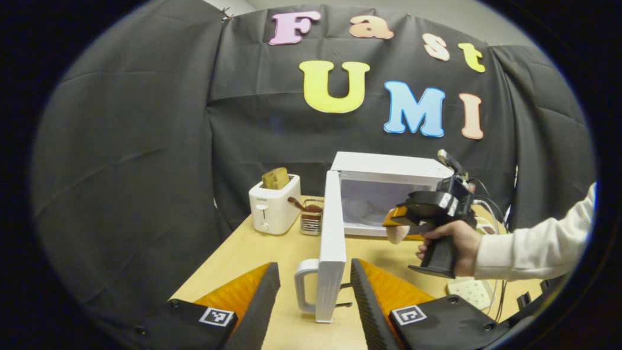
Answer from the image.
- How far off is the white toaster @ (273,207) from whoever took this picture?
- That's 574 mm.
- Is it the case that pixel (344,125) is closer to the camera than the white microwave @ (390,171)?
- No
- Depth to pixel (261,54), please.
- Depth: 803 mm.
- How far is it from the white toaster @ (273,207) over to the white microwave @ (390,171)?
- Close to 369 mm.
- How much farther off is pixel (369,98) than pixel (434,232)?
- By about 584 mm.
